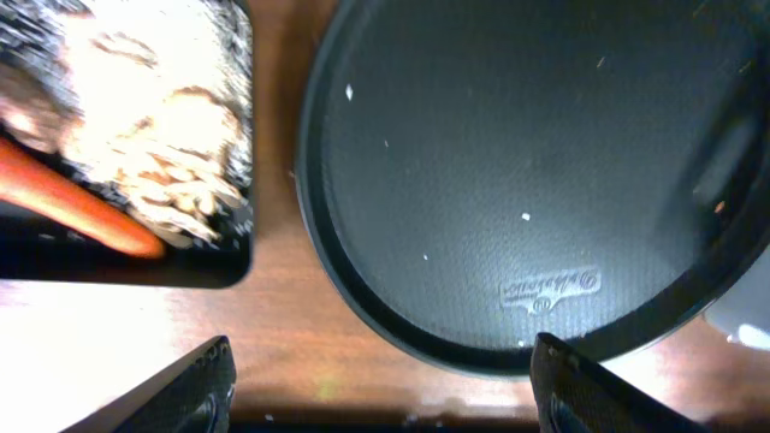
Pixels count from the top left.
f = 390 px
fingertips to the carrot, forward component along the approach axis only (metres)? around 0.151 m
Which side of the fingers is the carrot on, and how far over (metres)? left by 0.218 m
